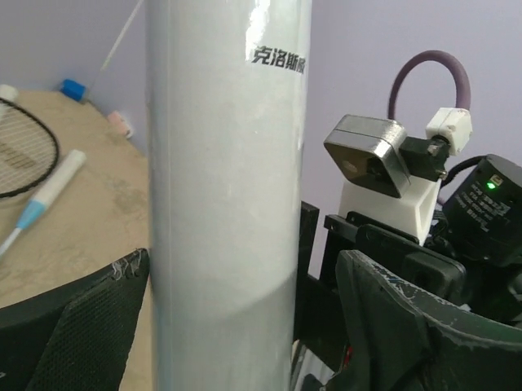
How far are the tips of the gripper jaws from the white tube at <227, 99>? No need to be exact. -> I'd put it at 7 centimetres.
